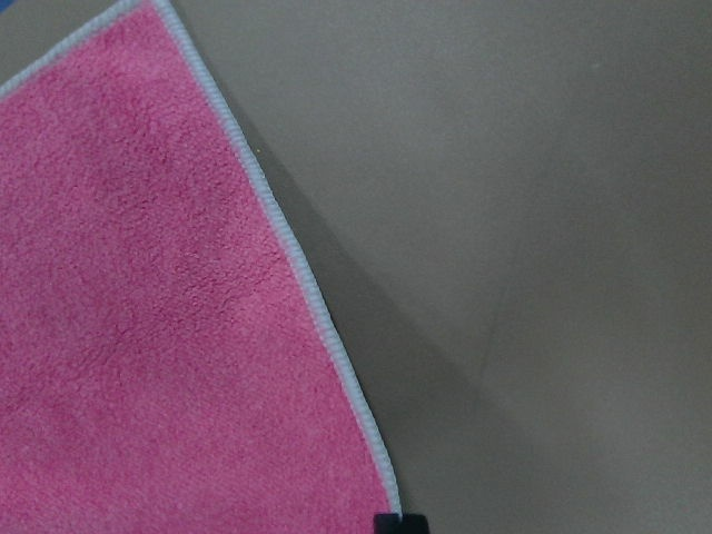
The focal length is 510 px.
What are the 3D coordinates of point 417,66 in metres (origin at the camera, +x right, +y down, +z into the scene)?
(0.023, -0.075, 0.193)

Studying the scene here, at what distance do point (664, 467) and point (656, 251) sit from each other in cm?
7.7

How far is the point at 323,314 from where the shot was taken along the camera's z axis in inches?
7.77

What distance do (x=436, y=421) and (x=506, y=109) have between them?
0.12 meters

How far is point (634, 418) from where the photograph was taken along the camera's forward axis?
18.4cm

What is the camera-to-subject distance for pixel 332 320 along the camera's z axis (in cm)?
20.0

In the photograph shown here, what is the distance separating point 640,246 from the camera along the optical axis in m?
0.18

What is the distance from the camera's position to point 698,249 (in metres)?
0.18

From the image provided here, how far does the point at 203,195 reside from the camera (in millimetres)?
203

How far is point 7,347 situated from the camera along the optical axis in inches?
8.53

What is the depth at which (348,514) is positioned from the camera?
0.19 m

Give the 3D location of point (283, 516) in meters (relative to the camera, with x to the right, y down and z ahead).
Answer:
(-0.028, 0.097, 0.198)

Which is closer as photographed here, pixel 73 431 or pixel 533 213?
pixel 533 213

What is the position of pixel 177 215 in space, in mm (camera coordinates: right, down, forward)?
(-71, -20, 204)

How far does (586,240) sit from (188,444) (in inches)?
6.74

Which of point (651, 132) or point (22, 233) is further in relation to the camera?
point (22, 233)

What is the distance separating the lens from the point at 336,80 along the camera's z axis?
19.8 centimetres

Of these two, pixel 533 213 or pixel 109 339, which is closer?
pixel 533 213

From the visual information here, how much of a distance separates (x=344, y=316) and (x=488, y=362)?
5.7 cm

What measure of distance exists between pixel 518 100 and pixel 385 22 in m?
0.06

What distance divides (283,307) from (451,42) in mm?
118
